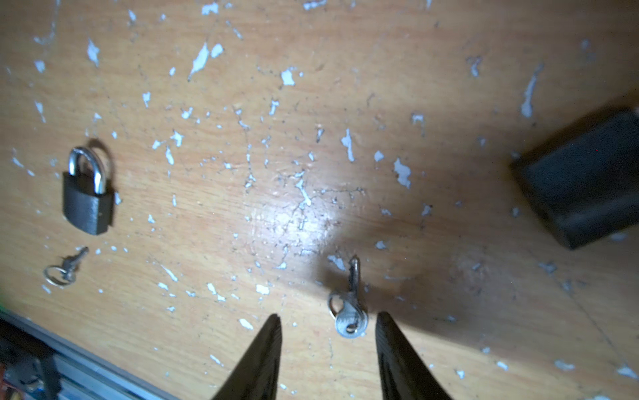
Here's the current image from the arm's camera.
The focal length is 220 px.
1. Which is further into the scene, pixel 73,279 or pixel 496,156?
pixel 73,279
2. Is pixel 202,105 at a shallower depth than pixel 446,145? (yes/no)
no
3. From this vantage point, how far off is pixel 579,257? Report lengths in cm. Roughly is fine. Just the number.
8
